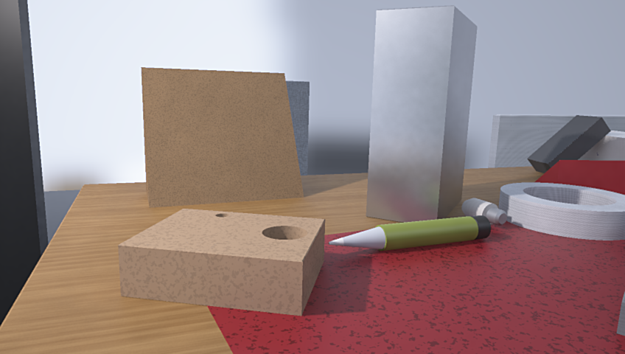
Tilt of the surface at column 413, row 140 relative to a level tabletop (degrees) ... 90
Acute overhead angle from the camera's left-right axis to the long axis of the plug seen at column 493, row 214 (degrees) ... 66
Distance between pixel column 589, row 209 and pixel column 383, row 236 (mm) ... 181
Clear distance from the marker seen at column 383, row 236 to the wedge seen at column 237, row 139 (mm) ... 161
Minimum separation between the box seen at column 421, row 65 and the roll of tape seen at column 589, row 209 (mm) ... 40
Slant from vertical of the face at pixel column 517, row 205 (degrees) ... 0
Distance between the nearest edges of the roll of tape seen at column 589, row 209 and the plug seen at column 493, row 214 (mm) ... 15
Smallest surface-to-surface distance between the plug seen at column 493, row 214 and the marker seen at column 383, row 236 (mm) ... 26
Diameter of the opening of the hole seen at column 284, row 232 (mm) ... 27
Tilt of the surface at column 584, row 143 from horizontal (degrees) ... 90
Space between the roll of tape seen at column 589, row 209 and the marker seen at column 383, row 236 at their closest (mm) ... 57
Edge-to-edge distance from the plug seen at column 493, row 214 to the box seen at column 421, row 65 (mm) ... 12
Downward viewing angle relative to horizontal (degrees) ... 11
